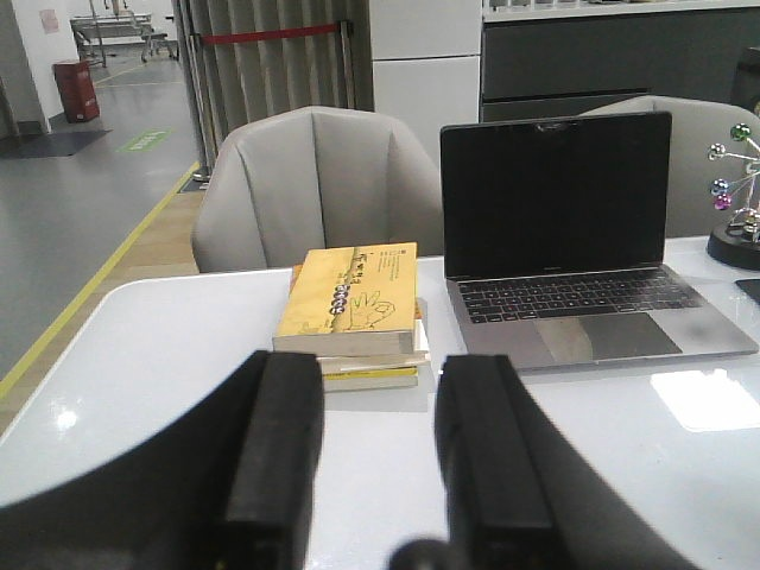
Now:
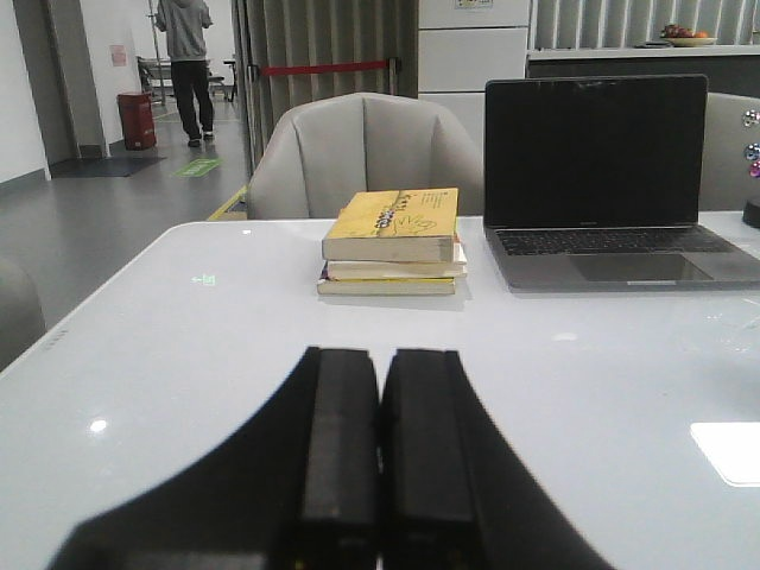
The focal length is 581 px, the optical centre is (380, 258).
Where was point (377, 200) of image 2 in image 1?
[330, 263]
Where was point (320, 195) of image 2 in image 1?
[273, 227]
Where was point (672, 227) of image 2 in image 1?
[638, 269]
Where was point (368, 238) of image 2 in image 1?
[322, 334]
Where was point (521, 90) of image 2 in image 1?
[479, 135]
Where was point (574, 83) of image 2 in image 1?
[533, 126]
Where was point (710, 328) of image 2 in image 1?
[682, 425]
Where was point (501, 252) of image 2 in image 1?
[465, 318]
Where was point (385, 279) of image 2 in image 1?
[343, 373]
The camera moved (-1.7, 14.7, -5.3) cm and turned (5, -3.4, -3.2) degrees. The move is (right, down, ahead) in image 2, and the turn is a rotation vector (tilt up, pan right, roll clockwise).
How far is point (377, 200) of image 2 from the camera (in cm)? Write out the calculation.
In image 1: (330, 263)
Lens distortion: small
With the camera's turn undone = (330, 263) rotated by (-5, 3.4, 3.2) degrees = (363, 312)
Disparity in y = 312 - 200 = 112 px
Pixels from centre = 312 - 258 = 54 px
Depth = (focal length × move down - pixels from centre × move ahead) / disparity = (581 × 14.7 - 54 × (-5.3)) / 112 = (8540.7 - (-286.2)) / 112 = 8826.9 / 112 = 78.8 cm
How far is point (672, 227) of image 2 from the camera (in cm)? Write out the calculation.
In image 1: (638, 269)
Lens distortion: small
With the camera's turn undone = (638, 269) rotated by (-5, 3.4, 3.2) degrees = (680, 337)
Disparity in y = 337 - 227 = 110 px
Pixels from centre = 337 - 258 = 79 px
Depth = (focal length × move down - pixels from centre × move ahead) / disparity = (581 × 14.7 - 79 × (-5.3)) / 110 = (8540.7 - (-418.7)) / 110 = 8959.4 / 110 = 81.4 cm
